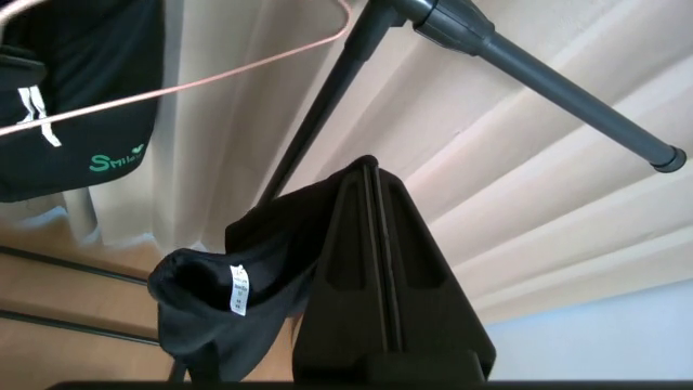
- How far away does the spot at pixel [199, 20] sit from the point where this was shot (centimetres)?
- 46.5 centimetres
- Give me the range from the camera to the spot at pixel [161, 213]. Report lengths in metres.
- 0.965 metres
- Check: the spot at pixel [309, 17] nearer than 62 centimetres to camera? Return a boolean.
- True
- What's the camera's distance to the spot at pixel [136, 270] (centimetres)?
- 115.0 centimetres
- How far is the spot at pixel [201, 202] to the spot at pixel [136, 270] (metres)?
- 0.421 metres
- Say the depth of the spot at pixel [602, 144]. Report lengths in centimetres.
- 57.3 centimetres
